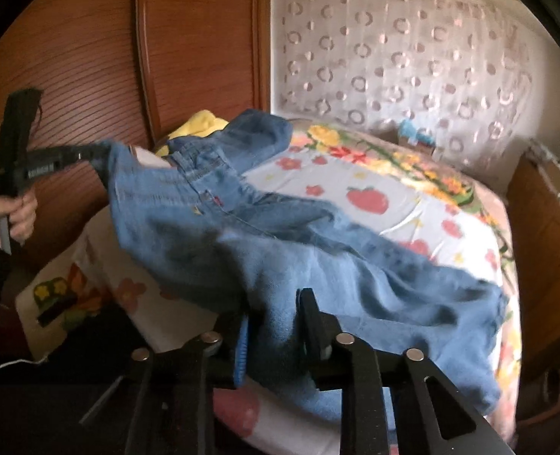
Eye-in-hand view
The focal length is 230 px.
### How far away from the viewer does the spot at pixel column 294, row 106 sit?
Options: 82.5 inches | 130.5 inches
82.5 inches

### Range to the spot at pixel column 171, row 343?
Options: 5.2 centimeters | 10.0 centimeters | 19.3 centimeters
19.3 centimeters

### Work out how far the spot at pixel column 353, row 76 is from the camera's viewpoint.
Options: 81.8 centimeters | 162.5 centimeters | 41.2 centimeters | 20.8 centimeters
162.5 centimeters

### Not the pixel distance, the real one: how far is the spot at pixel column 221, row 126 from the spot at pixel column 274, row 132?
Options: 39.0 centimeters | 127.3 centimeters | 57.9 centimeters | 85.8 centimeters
39.0 centimeters

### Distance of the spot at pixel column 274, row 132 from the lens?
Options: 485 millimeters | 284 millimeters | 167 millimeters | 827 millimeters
485 millimeters

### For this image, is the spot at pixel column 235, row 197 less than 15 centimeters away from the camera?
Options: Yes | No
No

